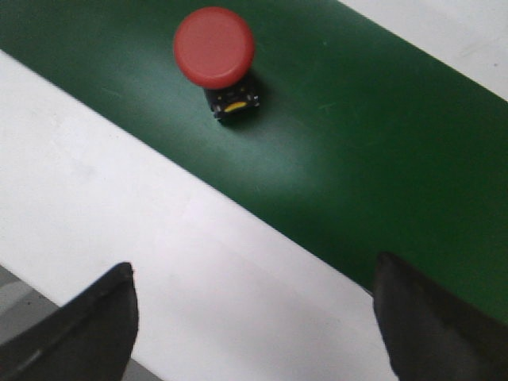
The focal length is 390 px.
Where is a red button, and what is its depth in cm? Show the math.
Location: (214, 40)
Edge pixels: (185, 18), (243, 76)
Size in the image = √((243 - 185)² + (76 - 18)²) = 82 px
Real size ≈ 3.7 cm
Depth = focal length · real size / size in the image = 390 · 3.7 / 82 = 17.6 cm
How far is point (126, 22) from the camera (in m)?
0.263
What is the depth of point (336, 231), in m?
0.249
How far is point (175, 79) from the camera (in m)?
0.259
